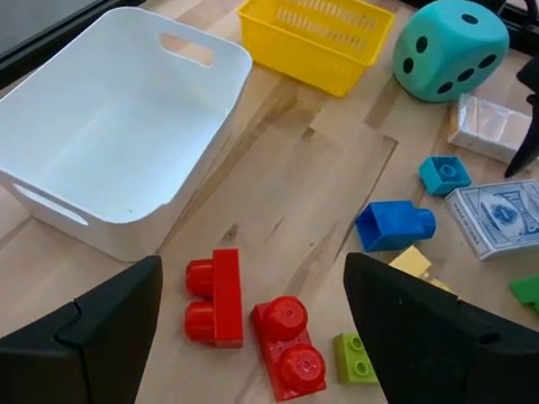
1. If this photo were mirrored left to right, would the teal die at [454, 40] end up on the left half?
yes
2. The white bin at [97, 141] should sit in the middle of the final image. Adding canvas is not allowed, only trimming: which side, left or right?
right
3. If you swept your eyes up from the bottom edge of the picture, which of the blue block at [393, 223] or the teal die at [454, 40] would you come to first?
the blue block
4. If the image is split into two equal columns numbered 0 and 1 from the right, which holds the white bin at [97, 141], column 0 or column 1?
column 1
